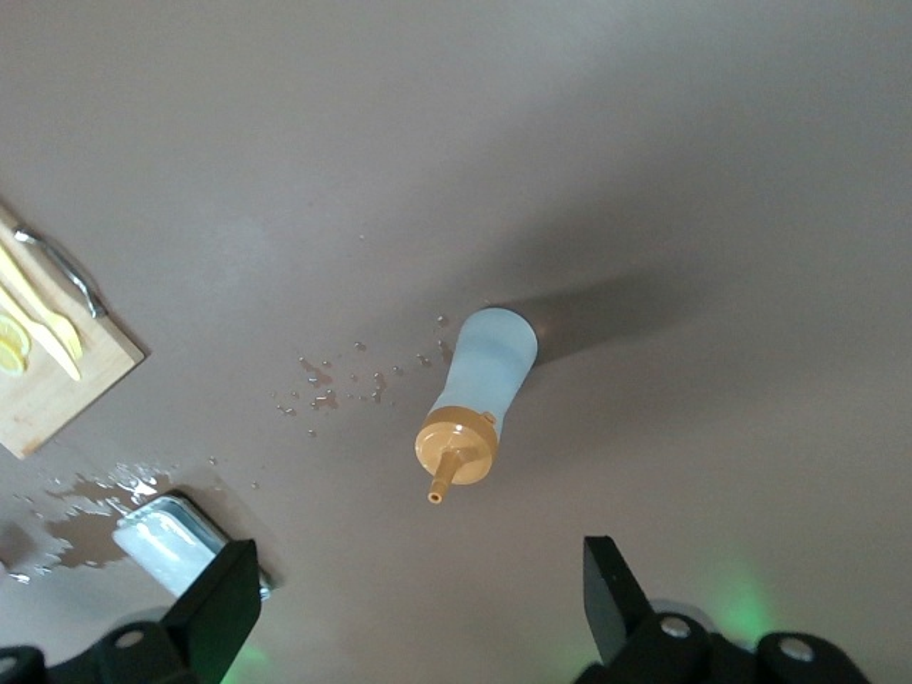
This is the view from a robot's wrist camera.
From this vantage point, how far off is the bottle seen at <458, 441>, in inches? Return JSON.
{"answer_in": 14.1}
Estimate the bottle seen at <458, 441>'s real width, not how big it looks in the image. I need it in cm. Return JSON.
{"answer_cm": 4.7}
